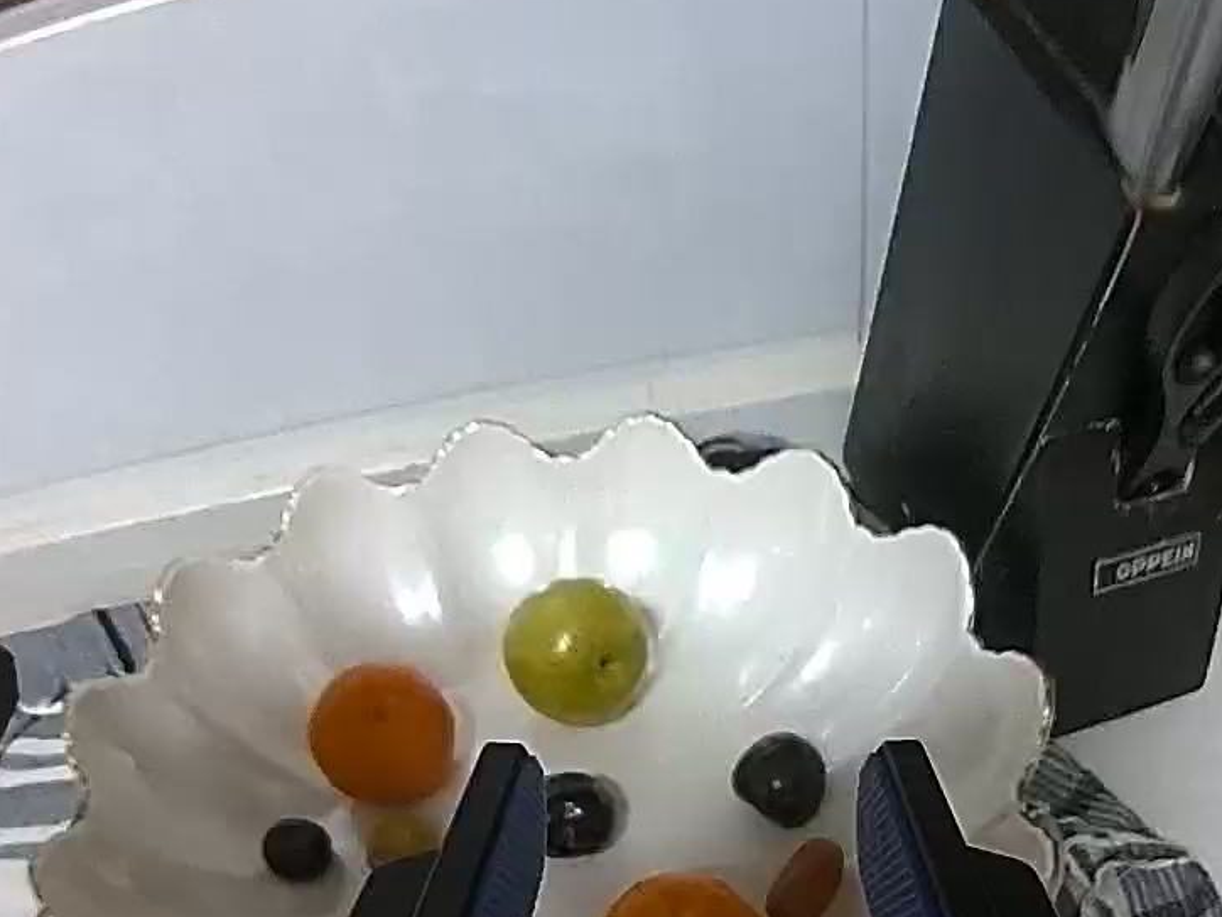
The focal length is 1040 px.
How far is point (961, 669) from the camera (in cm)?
29.8
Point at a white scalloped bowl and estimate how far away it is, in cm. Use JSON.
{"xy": [686, 492], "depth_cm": 37.5}
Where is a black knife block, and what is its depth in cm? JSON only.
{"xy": [1023, 377], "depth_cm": 27.7}
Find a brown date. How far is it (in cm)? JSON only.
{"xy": [809, 880], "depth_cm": 27.8}
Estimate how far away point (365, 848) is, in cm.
30.0
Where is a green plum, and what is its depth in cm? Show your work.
Position in the image: (576, 652)
Endpoints: (502, 652), (652, 652)
Span in the image = 652 − 502 = 150 px
Actual span ≈ 4.9 cm
Distance from the camera = focal length × actual span / span in the image = 1040 × 4.9 / 150 = 34.0 cm
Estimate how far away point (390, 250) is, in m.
0.383
